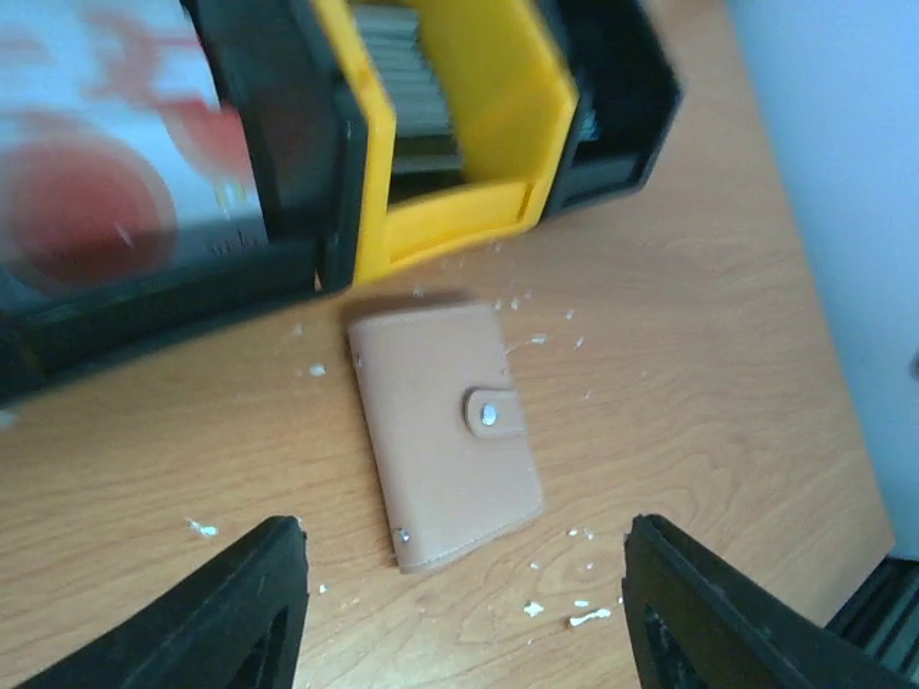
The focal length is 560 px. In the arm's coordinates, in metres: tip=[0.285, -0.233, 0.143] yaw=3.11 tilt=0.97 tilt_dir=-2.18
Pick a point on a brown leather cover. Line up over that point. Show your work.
Brown leather cover: pixel (457, 472)
Spot straight below the gripper: (224, 544)
Gap right in the image ≈ 0.087 m
Gap up in the image ≈ 0.029 m
Image right, in the arm's axes = (cos(yaw), sin(yaw)) = (cos(3.11), sin(3.11)) = (-1.000, 0.032)
Image up, in the arm's axes = (-sin(yaw), cos(yaw)) = (-0.032, -1.000)
Move = gap right · image right + gap up · image up = 0.087 · (-1.000, 0.032) + 0.029 · (-0.032, -1.000) = (-0.088, -0.026) m
Goal = tip + move = (0.285, -0.233) + (-0.088, -0.026) = (0.197, -0.259) m
Distance to move = √((-0.088)² + (-0.026)²) = 0.092 m
Lined up to begin with (within 0.02 m)? 0.092 ≥ 0.02, so no
